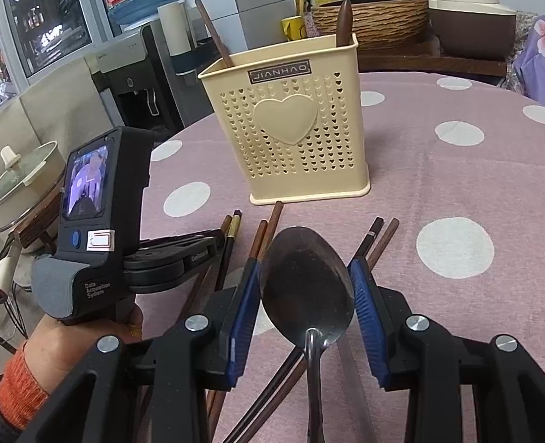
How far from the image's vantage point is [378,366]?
7.1cm

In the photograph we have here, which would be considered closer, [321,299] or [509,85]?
[321,299]

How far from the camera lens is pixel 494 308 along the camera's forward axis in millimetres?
173

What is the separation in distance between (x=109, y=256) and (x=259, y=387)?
130 millimetres

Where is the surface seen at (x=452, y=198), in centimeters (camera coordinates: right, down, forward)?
(17.6, -2.0, 26.1)

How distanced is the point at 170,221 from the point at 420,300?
0.290m

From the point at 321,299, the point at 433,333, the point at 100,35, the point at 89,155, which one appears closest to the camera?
the point at 433,333

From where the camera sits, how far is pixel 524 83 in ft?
1.547

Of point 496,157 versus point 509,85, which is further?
point 509,85

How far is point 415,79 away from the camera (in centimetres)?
49.3

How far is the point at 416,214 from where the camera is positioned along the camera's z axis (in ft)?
0.857

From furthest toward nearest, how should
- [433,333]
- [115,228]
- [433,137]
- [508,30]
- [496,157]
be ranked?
[508,30]
[433,137]
[496,157]
[115,228]
[433,333]

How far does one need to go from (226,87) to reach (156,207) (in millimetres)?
212

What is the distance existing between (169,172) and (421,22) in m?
0.770

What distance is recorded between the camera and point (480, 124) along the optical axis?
335mm

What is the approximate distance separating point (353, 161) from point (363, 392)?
203mm

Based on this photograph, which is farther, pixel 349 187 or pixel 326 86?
pixel 349 187

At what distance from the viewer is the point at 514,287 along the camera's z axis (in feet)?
0.576

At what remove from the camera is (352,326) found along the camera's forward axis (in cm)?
20.6

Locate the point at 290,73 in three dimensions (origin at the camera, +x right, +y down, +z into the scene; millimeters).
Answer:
(13, -119, 225)

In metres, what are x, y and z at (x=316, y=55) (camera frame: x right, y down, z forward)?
(0.032, -0.129, 0.210)

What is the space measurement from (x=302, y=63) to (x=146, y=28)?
773 millimetres

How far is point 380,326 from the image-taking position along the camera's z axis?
0.256 feet
